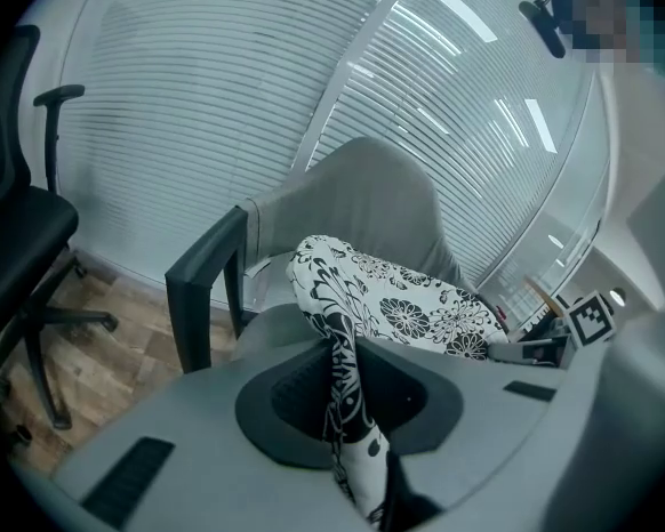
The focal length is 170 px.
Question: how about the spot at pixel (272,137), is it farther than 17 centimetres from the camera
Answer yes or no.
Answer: Yes

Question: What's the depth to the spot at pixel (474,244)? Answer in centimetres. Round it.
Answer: 67 centimetres

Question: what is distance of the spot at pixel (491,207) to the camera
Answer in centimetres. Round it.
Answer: 55 centimetres

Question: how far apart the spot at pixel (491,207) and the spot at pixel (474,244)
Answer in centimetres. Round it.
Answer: 19 centimetres

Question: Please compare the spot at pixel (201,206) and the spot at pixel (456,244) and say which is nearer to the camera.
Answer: The spot at pixel (201,206)

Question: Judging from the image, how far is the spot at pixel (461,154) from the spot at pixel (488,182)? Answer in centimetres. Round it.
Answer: 20 centimetres

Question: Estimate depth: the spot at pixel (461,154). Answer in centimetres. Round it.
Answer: 42 centimetres

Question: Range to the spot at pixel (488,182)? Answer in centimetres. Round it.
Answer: 48 centimetres

